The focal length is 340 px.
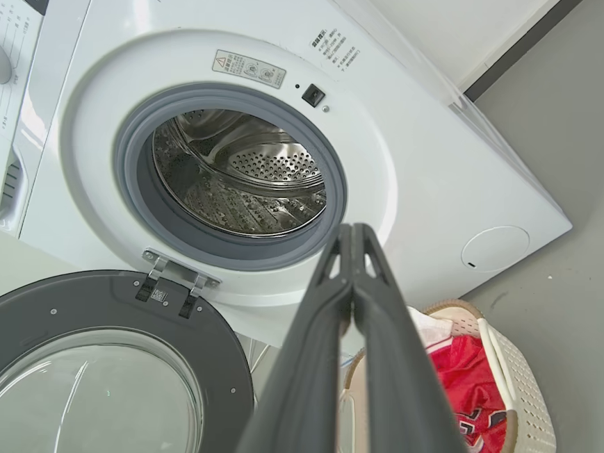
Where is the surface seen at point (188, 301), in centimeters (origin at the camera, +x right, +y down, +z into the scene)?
(-19.9, 13.3, 64.1)

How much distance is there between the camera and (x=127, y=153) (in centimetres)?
50.5

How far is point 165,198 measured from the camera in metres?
0.619

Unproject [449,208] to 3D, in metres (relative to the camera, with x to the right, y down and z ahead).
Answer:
(0.221, -0.028, 0.496)

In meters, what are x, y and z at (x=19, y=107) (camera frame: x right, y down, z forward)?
(-0.356, -0.151, 0.463)

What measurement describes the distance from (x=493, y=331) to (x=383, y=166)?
10.70 inches

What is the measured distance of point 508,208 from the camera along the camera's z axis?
1.603 ft

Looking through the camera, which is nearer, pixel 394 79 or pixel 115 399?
pixel 394 79

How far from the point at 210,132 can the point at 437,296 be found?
0.659 meters

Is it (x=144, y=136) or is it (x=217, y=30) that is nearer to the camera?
(x=217, y=30)

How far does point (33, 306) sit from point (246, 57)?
0.460 meters

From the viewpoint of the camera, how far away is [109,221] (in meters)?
0.601

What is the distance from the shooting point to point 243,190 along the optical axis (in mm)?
961

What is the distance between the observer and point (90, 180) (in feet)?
1.779

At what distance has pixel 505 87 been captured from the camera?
863mm

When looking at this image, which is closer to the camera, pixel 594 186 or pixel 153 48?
pixel 153 48

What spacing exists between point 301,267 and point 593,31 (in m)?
0.847

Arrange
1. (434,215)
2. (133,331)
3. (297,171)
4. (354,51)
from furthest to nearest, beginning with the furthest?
(297,171) > (133,331) > (434,215) > (354,51)

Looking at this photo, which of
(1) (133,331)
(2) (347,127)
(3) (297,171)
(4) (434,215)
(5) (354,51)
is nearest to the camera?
(5) (354,51)

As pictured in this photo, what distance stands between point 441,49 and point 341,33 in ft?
2.221

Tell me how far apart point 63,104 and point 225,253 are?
0.323m

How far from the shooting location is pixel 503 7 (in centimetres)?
78.5

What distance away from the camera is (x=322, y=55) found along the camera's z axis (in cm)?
37.1
